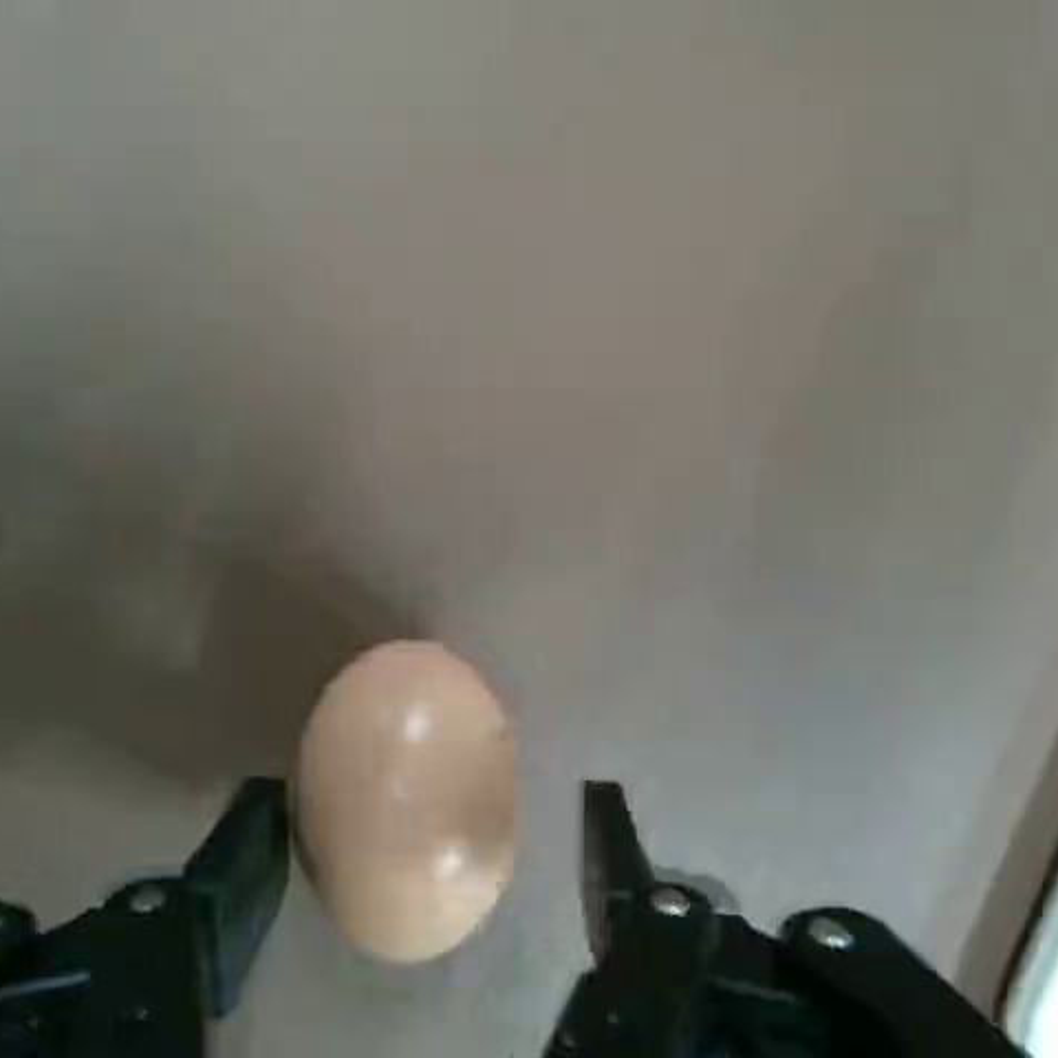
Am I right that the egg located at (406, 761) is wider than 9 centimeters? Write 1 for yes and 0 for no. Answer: 0
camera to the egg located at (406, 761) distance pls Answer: 13.5 centimeters
